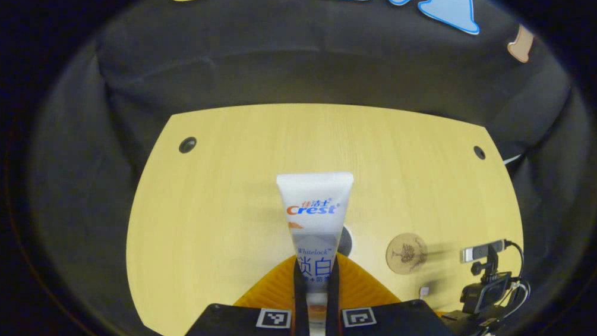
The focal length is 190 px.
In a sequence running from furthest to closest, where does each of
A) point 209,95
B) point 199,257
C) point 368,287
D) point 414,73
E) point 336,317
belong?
point 209,95 → point 414,73 → point 199,257 → point 368,287 → point 336,317

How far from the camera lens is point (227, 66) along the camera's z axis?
45.0 cm

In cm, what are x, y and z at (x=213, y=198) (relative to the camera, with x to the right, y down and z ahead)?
(-20.0, 7.7, 40.3)

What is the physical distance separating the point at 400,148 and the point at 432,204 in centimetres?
19.1

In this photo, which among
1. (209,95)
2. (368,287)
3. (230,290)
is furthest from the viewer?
(209,95)

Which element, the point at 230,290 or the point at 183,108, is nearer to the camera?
the point at 230,290

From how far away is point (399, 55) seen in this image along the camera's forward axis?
14.13 inches

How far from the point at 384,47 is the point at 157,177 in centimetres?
73.8

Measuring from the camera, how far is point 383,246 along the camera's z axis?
32.6cm

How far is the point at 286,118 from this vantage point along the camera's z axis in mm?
531

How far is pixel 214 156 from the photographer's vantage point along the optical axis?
18.44 inches

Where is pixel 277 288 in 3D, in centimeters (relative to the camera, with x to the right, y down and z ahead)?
(-1.4, 7.8, 8.7)

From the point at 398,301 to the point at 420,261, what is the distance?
0.35 meters

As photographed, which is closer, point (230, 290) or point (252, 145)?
point (230, 290)

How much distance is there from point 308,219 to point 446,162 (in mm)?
532

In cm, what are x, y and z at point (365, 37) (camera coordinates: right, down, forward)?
(15.3, -36.9, 33.6)

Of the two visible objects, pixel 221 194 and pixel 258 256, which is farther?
pixel 221 194

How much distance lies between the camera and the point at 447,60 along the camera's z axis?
0.32 metres

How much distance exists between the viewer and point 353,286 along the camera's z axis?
0.09 metres

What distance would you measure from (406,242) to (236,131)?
1.775ft

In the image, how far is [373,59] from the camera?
391mm

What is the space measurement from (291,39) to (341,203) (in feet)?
1.56

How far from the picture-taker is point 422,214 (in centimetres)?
35.4
